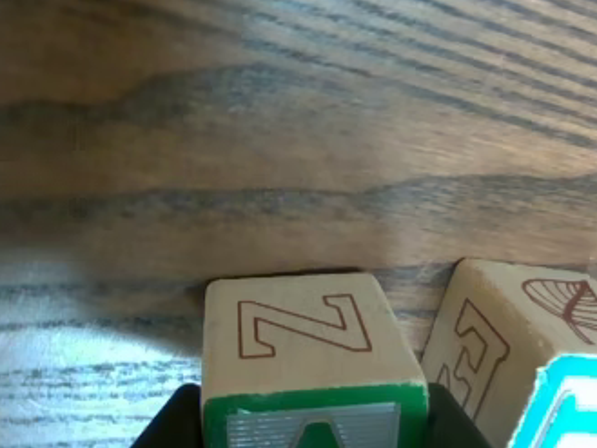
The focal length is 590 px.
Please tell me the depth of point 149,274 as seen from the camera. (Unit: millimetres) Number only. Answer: 99
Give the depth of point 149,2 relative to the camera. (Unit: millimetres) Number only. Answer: 82
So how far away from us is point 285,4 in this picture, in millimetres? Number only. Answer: 86
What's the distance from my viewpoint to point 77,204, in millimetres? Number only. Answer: 92
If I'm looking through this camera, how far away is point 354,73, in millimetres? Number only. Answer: 92
